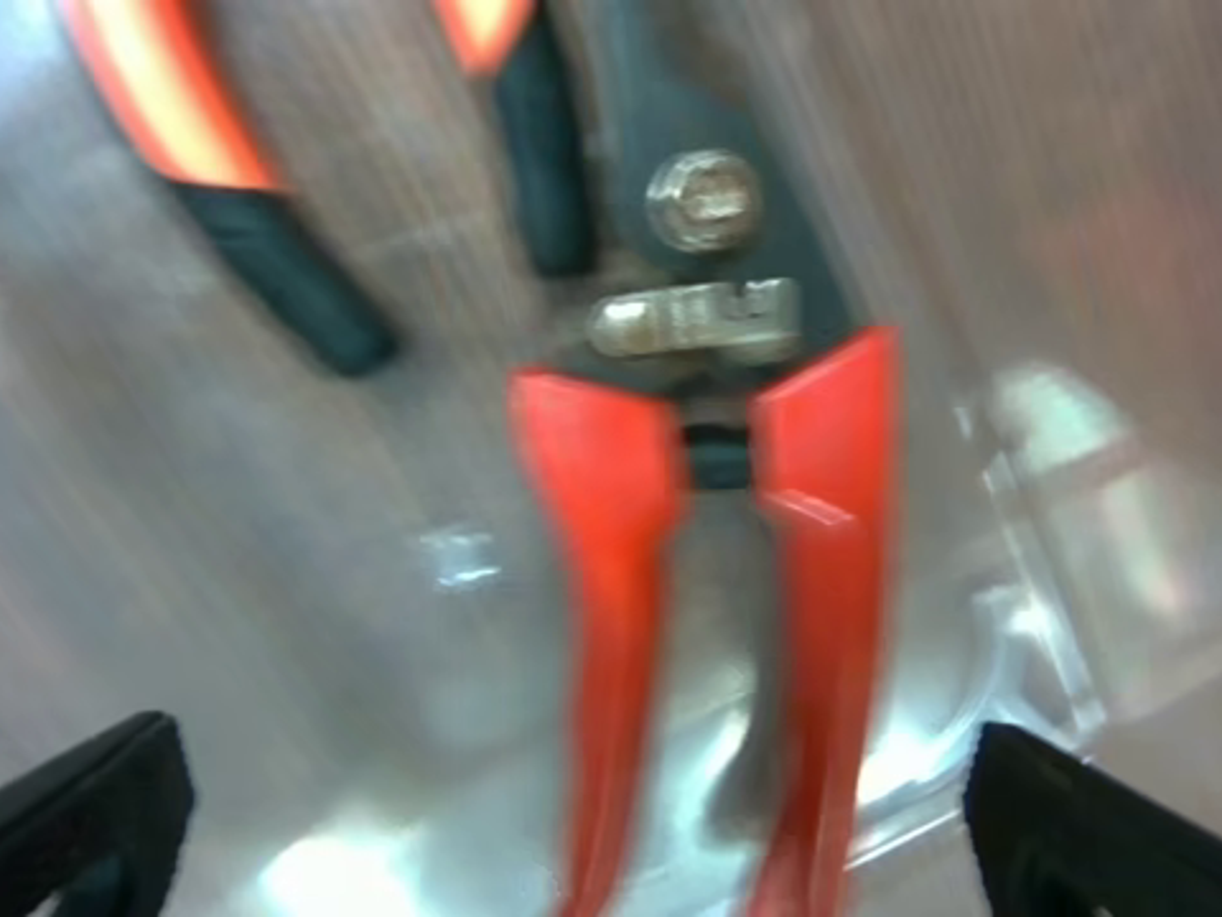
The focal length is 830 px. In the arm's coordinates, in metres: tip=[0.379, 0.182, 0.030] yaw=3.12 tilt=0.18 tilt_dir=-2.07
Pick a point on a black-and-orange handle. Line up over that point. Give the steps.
Black-and-orange handle: at (138, 39)
Spot straight below the gripper: (555, 609)
Error right in the image ≈ -0.051 m
Error up in the image ≈ 0.081 m
Image right, in the arm's axes = (cos(yaw), sin(yaw)) = (cos(3.12), sin(3.12)) = (-1.000, 0.022)
Image up, in the arm's axes = (-sin(yaw), cos(yaw)) = (-0.022, -1.000)
Move = error right × image right + error up × image up = -0.051 × (-1.000, 0.022) + 0.081 × (-0.022, -1.000) = (0.049, -0.082) m
Target = tip + move = (0.379, 0.182) + (0.049, -0.082) = (0.428, 0.100) m
Length of the move = √(0.049² + (-0.082)²) = 0.096 m
Lined up before the move (within 0.02 m)? 0.096 ≥ 0.02, so no
